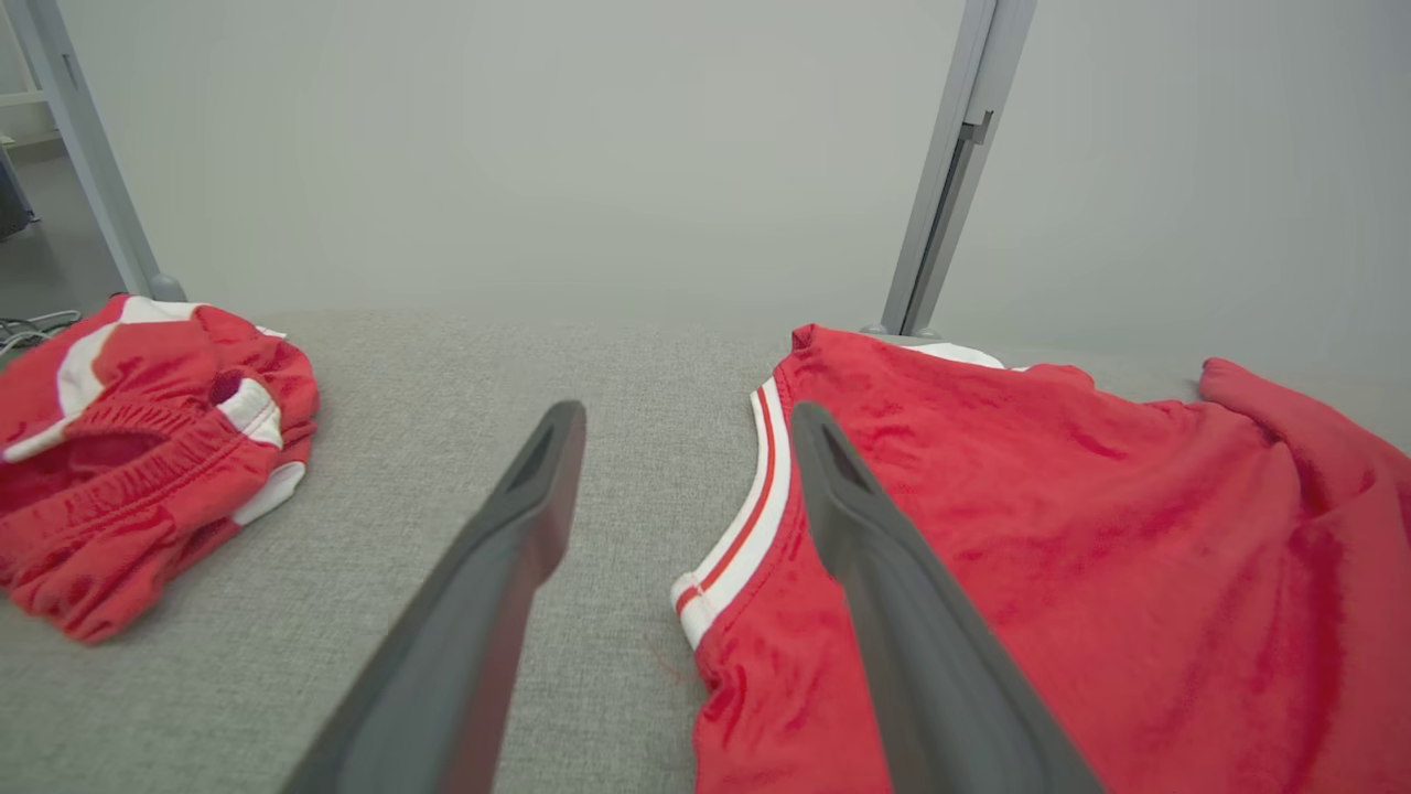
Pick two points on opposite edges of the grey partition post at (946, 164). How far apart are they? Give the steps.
True size ≈ 6.5 cm
Edges: (926, 158), (979, 174)
Apparent size = √((979 - 926)² + (174 - 158)²) = 55 px
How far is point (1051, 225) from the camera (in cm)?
63.0
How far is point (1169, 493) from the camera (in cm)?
22.8
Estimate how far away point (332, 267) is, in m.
0.682
